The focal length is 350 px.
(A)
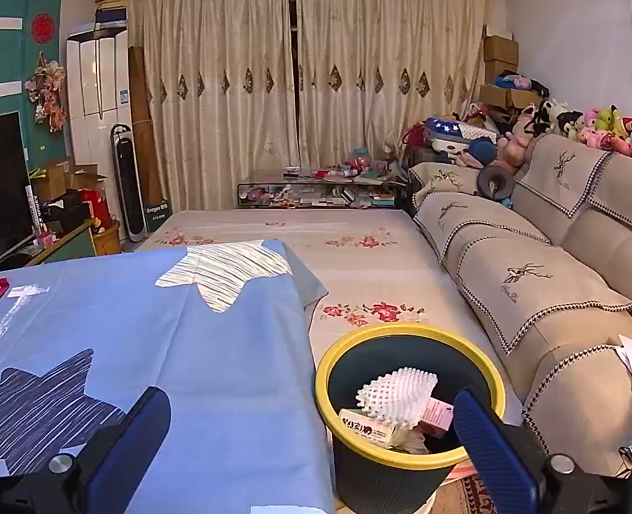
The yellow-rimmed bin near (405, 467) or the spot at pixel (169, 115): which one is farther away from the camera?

spot at pixel (169, 115)

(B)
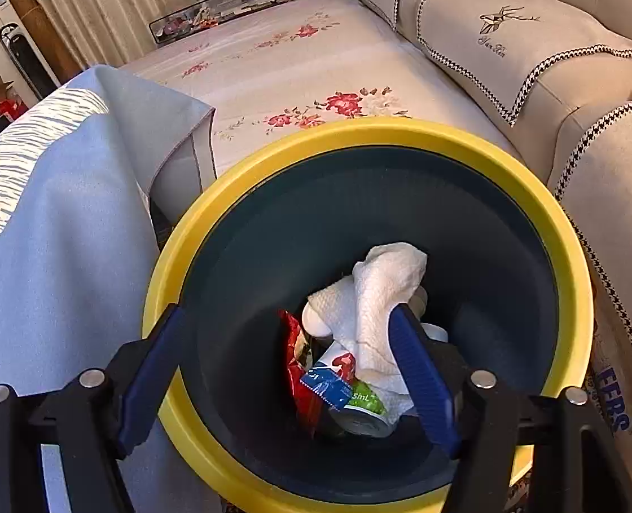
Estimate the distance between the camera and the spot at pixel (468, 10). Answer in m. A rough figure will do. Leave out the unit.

0.7

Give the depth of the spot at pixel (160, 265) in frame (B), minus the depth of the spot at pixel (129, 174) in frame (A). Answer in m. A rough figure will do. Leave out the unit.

-2.1

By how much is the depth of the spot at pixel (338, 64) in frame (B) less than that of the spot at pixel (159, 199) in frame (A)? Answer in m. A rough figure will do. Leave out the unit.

1.7

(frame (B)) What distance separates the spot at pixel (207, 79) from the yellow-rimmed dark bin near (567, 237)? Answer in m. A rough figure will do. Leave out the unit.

1.5

